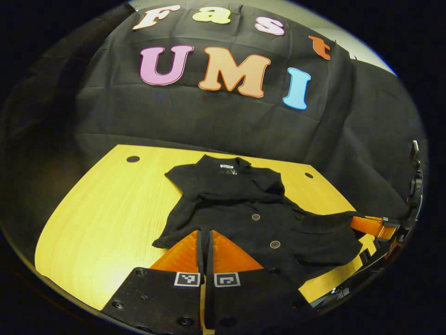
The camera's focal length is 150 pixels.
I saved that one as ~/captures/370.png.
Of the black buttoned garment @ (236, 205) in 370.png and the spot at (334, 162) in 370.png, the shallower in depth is the black buttoned garment @ (236, 205) in 370.png.
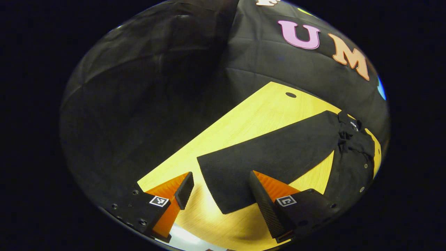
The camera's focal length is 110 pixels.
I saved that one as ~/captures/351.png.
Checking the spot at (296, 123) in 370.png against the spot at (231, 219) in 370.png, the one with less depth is the spot at (231, 219) in 370.png.
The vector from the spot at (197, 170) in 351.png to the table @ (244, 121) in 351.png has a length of 15.8 centimeters.
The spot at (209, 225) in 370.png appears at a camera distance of 28.2 centimeters.
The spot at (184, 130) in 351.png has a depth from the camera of 61.7 centimeters.
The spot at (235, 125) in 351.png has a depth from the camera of 24.1 centimeters.
